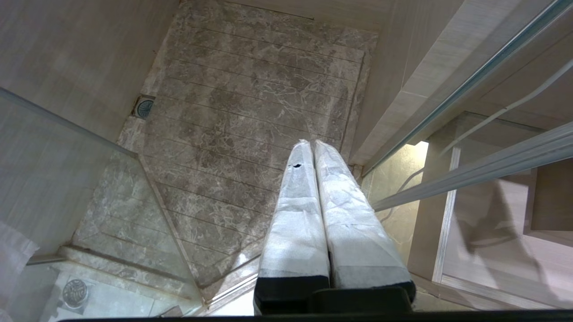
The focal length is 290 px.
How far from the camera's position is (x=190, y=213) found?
36.75 inches

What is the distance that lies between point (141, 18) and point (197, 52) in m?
0.202

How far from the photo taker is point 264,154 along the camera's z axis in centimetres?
97.1

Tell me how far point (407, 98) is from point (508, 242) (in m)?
0.473

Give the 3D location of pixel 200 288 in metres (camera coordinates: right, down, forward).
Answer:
(-0.257, 0.374, 0.876)

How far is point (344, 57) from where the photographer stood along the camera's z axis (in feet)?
3.439

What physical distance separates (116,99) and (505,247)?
1.181m

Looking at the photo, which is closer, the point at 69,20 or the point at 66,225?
the point at 69,20

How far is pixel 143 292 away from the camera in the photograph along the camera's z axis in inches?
34.37

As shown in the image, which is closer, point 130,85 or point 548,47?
point 548,47

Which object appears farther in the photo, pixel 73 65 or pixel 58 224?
pixel 58 224

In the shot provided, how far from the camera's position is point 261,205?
0.929 metres

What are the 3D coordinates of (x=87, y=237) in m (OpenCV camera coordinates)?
(-0.635, 0.232, 0.929)

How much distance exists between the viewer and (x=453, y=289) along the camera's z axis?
541mm

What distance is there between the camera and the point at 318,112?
1.002 meters

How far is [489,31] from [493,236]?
1.816ft

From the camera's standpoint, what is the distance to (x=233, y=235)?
2.989 feet

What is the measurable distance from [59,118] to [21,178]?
0.213 meters

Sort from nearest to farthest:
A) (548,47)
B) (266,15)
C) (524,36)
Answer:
(524,36)
(548,47)
(266,15)

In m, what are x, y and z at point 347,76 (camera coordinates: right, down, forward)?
(0.219, -0.315, 1.031)

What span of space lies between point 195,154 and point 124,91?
32.5cm

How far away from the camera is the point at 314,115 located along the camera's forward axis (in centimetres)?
100.0

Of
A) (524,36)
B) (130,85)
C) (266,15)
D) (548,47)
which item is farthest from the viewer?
(266,15)
